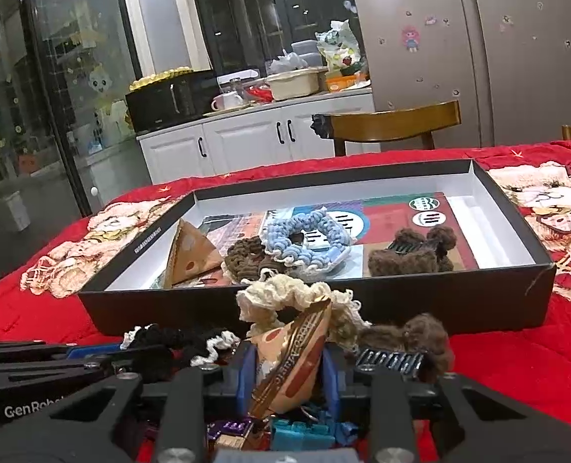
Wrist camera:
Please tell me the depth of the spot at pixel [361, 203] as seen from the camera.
Approximately 0.373 m.
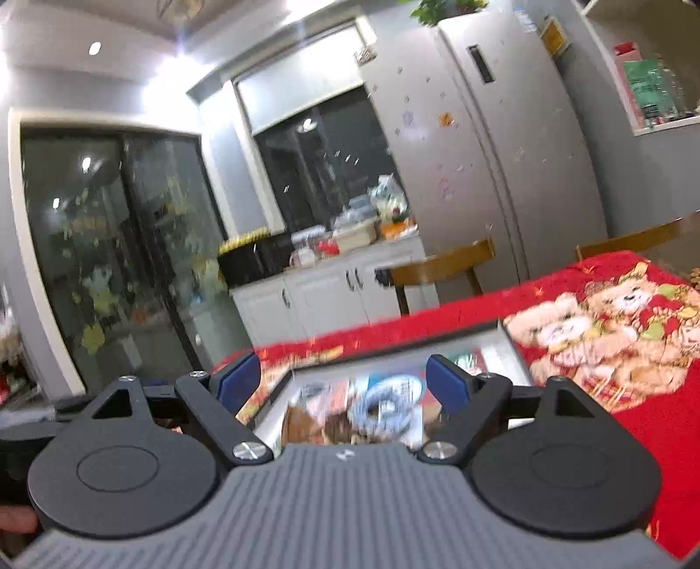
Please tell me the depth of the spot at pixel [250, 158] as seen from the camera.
Approximately 2.338 m.
